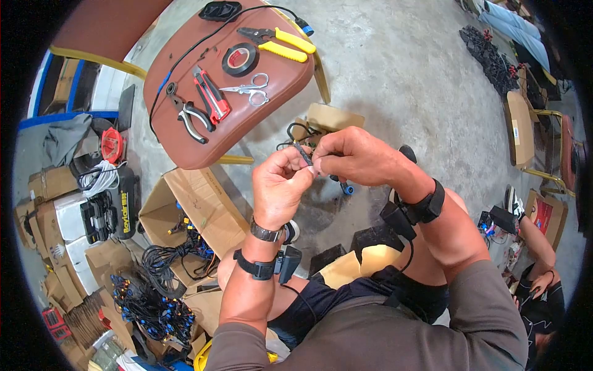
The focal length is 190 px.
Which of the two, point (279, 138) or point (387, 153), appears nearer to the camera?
point (387, 153)

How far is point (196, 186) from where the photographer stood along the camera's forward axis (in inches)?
24.67

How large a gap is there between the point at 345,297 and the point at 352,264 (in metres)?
0.13

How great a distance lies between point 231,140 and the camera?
1.125 feet

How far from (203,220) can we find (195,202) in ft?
0.26

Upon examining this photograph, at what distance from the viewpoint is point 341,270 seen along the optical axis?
0.55m

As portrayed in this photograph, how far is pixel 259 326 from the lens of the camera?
0.28 meters

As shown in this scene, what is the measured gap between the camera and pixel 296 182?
0.846 ft

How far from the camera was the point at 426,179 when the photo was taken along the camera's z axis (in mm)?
215

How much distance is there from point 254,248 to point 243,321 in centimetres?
15.3

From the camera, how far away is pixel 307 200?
2.595 feet

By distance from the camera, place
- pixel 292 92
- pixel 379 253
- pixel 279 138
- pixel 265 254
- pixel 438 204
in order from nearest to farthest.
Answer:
pixel 438 204 → pixel 265 254 → pixel 292 92 → pixel 379 253 → pixel 279 138

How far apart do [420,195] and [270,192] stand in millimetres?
203

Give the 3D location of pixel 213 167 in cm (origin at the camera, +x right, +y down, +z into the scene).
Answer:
(-42.5, -10.4, 85.2)

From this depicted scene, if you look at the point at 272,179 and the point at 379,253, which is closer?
the point at 272,179

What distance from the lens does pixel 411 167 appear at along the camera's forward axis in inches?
8.60

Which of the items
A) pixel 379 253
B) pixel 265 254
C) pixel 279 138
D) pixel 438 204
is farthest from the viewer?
pixel 279 138

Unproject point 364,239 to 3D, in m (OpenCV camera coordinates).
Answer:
(0.249, 0.201, 0.704)

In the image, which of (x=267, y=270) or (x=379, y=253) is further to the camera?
(x=379, y=253)

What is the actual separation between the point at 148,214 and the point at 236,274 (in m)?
0.71

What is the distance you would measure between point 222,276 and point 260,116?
0.33m

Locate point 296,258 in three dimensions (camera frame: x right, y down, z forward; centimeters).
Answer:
(-0.8, 12.0, 31.0)

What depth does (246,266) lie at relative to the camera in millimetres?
281
